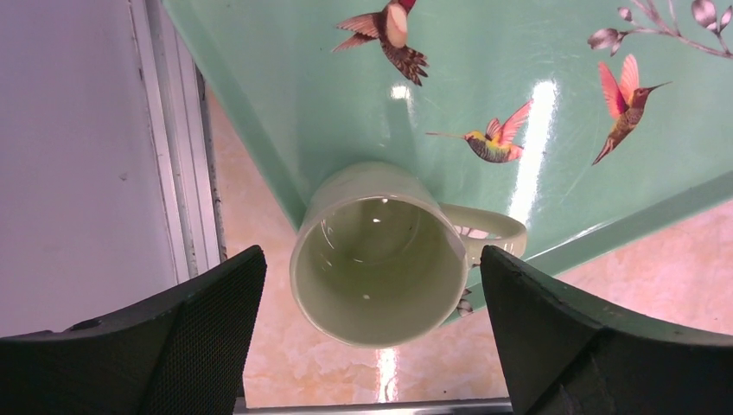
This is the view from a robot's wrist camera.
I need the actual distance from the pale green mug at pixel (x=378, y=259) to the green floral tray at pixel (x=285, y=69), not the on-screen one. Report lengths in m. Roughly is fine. It comes to 0.14 meters.
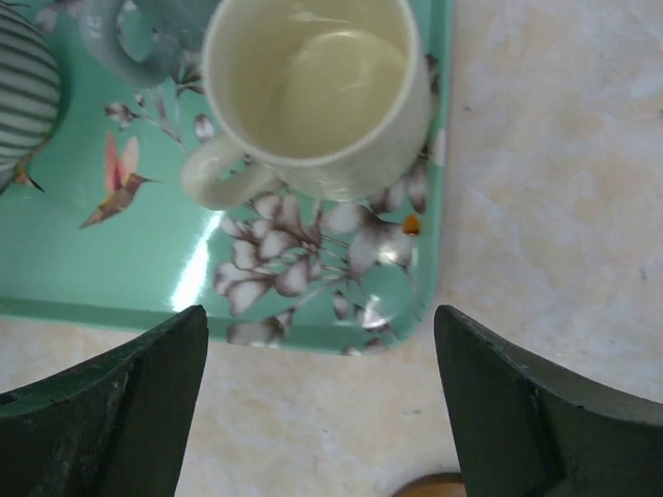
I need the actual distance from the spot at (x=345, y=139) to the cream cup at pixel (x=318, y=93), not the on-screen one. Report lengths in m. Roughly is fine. It comes to 0.03 meters.
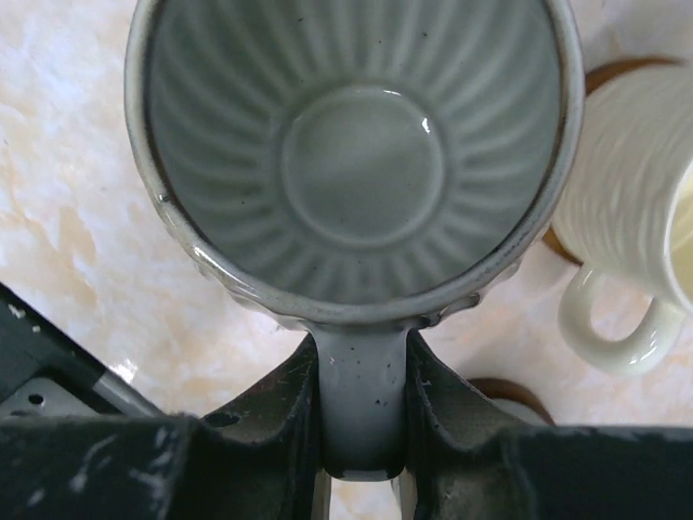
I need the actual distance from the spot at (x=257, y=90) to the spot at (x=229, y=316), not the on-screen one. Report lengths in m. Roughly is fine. It comes to 0.14 meters.
